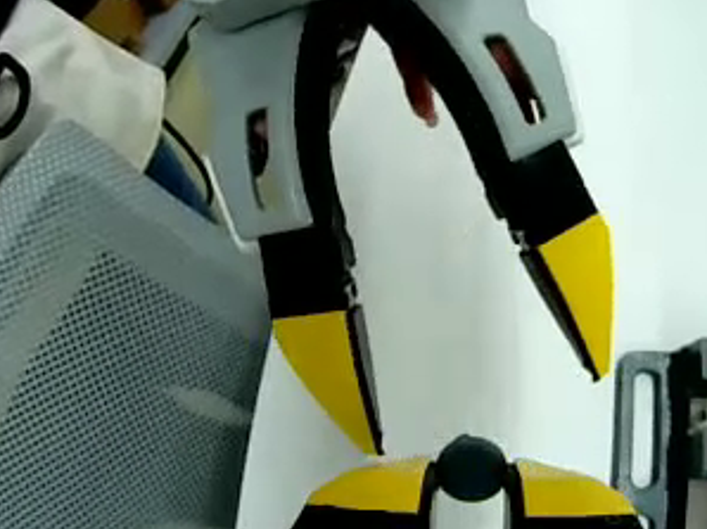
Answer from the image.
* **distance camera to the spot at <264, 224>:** 5.2 inches
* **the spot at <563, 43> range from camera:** 12.8 inches
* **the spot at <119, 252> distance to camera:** 9.4 inches
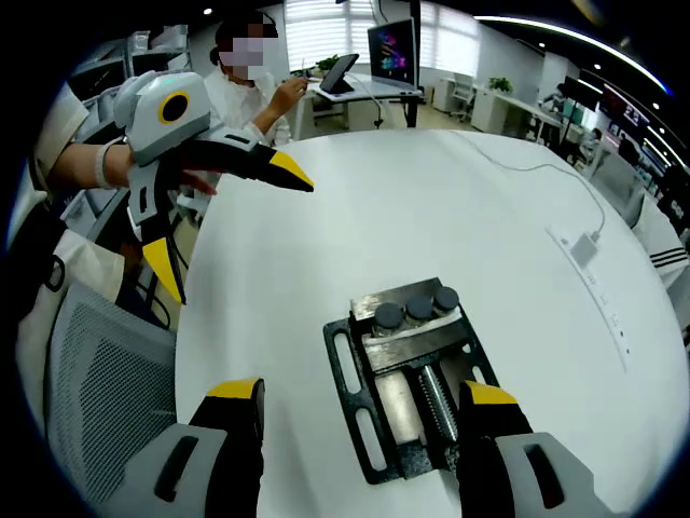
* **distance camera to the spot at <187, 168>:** 6.6 inches
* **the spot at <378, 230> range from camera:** 11.5 inches
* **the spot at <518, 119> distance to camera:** 91.5 inches
